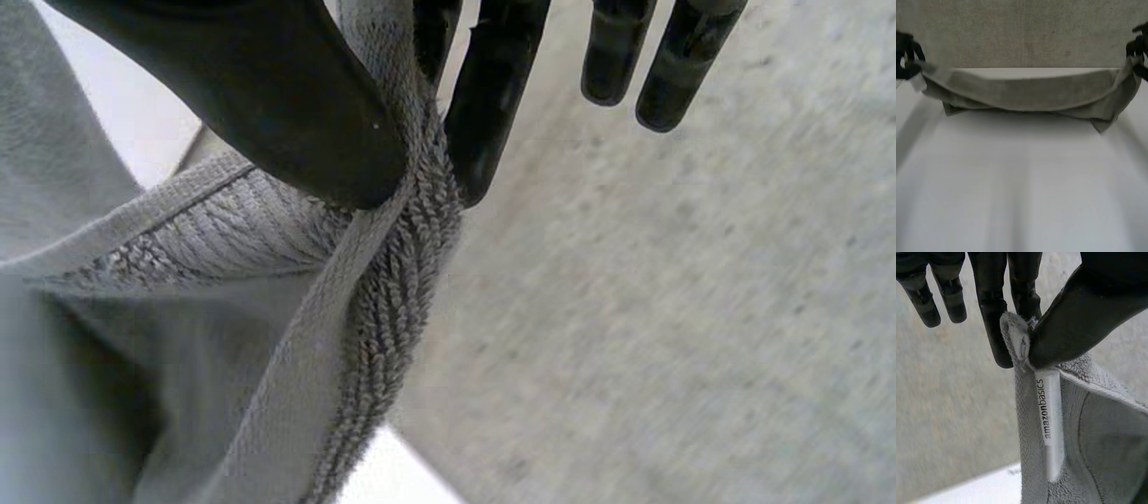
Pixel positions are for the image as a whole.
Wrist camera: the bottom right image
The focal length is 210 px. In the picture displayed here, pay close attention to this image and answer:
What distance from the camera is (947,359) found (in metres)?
0.551

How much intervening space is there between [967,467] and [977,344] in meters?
0.340

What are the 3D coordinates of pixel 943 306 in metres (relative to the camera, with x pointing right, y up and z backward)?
(-0.212, 0.194, -0.553)

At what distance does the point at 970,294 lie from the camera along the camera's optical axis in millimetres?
585

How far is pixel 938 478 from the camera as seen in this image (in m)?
0.527

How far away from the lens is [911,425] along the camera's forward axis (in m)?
0.509

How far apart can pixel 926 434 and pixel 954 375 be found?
16.9 centimetres

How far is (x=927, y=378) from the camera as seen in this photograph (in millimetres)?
530

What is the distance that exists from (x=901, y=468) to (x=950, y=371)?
267 mm

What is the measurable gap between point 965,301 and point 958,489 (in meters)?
0.506

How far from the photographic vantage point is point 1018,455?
2.015 ft

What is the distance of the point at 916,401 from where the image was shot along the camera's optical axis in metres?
0.517

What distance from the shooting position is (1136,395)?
0.822 metres

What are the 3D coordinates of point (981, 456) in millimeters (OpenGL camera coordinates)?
(-114, -220, -572)
